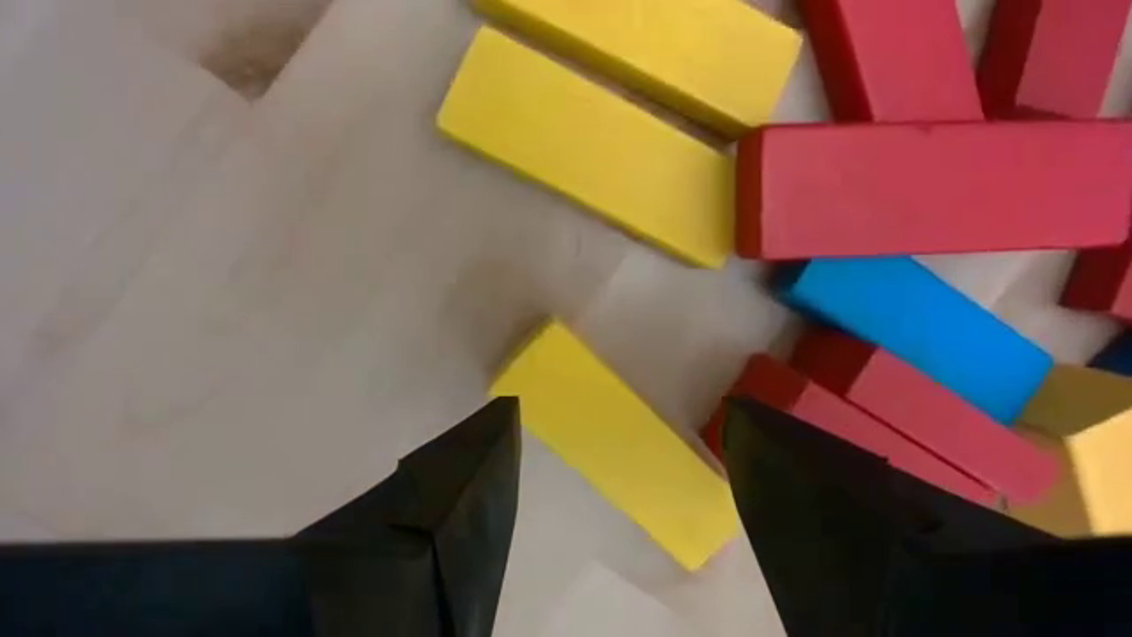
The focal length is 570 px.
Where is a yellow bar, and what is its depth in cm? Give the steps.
Position in the image: (621, 441)
Endpoints: (519, 352), (724, 545)
Apparent span = sqrt((724 - 519)^2 + (545 - 352)^2) = 282 px
Real span: about 7.4 cm
Depth = focal length * real span / apparent span = 570 * 7.4 / 282 = 15.0 cm
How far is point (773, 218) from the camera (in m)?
0.125
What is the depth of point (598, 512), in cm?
16.2
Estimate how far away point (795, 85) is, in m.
0.149
